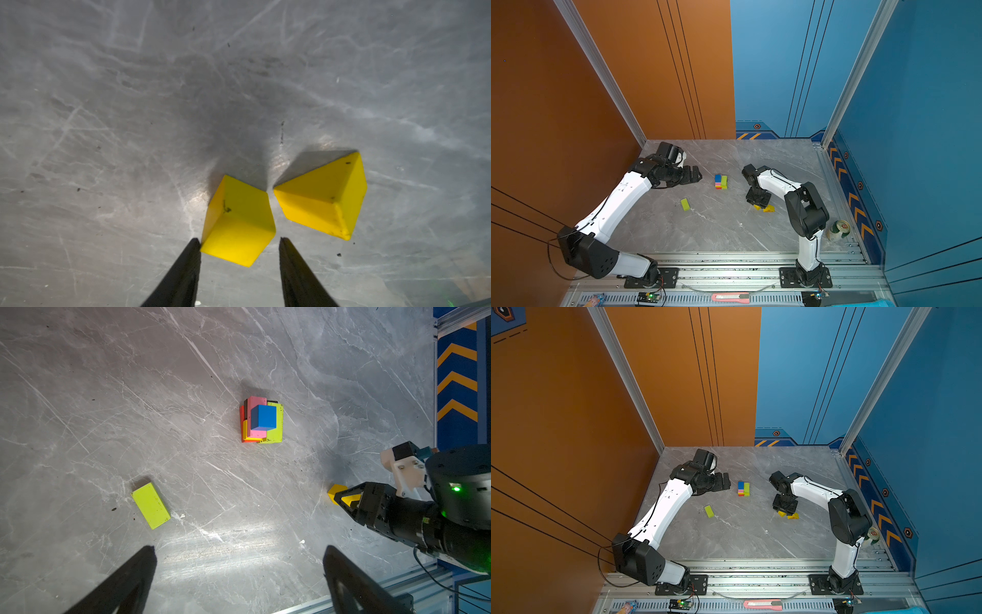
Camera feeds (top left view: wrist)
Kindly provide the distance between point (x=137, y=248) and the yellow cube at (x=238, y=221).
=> Straight-line distance, point (x=137, y=248) to the yellow cube at (x=238, y=221): 3.9 inches.
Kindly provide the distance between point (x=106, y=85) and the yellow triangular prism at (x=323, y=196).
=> Straight-line distance, point (x=106, y=85) to the yellow triangular prism at (x=323, y=196): 4.8 inches.
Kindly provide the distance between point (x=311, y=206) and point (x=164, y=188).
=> Straight-line distance, point (x=311, y=206) to point (x=164, y=188): 3.5 inches.
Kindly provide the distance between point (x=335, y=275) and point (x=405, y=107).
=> Straight-line distance, point (x=335, y=275) to point (x=405, y=107): 5.3 inches.
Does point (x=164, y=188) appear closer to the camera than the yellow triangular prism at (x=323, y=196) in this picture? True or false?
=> False
